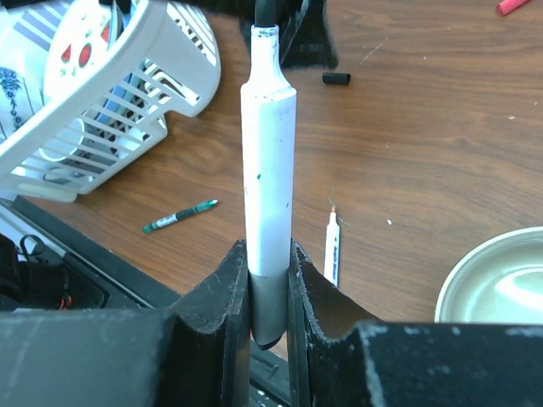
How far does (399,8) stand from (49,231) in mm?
609

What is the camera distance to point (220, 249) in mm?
434

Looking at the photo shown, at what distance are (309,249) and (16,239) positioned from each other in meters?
0.54

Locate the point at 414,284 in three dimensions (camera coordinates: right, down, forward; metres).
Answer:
(0.126, 0.072, 0.326)

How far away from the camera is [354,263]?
14.00 inches

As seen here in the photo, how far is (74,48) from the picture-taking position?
1.891 feet

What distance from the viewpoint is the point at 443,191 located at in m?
0.34

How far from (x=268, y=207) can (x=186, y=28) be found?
498mm

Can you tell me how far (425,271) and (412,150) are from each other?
0.12 metres

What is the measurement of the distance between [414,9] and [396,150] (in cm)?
16.5

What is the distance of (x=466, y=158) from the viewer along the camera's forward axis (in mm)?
334

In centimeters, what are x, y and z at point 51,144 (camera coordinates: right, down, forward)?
(-26.3, -7.0, 44.2)

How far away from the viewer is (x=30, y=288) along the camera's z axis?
1.569ft

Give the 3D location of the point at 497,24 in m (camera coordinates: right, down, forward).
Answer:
(0.218, -0.173, 0.353)

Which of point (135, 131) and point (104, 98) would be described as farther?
point (135, 131)

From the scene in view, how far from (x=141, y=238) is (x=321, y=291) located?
450 millimetres

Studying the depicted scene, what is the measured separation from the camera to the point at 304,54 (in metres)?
0.35

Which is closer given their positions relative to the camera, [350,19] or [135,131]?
[350,19]

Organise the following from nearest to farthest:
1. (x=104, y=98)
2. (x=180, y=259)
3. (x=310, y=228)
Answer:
(x=310, y=228), (x=104, y=98), (x=180, y=259)

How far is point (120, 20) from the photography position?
19.95 inches

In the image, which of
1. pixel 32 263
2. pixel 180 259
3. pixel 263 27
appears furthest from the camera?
pixel 32 263

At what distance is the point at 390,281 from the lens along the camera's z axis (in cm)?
33.6

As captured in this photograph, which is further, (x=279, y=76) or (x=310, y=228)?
(x=310, y=228)
